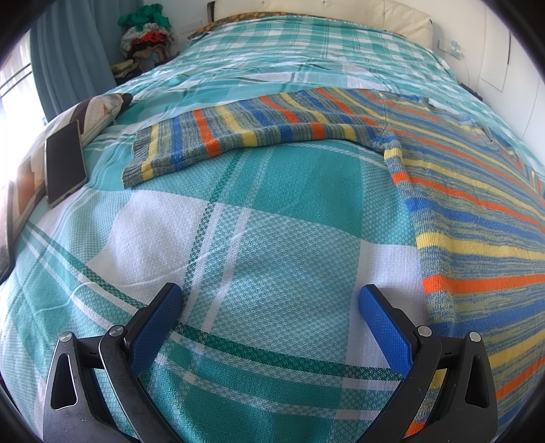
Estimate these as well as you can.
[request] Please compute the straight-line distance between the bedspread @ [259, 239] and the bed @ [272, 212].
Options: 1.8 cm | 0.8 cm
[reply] 1.8 cm
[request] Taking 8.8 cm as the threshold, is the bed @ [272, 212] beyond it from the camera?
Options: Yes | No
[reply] Yes
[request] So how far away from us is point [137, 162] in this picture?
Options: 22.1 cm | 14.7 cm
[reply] 14.7 cm
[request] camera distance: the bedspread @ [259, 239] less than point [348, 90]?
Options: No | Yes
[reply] Yes
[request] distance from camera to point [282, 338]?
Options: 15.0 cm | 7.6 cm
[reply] 7.6 cm
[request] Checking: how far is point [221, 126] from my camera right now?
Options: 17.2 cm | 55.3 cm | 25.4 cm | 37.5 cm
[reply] 17.2 cm
